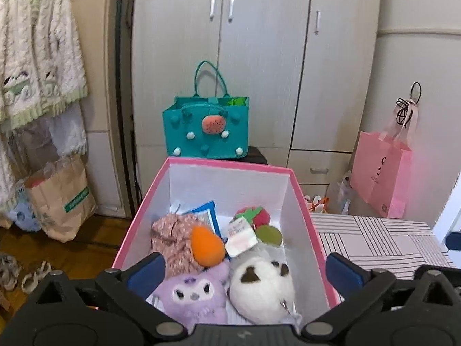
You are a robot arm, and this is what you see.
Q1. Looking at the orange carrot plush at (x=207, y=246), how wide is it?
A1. 3.9 cm

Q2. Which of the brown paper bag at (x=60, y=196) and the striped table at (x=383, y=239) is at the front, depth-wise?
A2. The striped table

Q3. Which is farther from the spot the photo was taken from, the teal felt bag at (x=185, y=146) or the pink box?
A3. The teal felt bag

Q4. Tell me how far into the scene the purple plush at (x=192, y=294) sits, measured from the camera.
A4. 26.5 cm

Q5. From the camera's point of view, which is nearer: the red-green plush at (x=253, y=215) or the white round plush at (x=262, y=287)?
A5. The white round plush

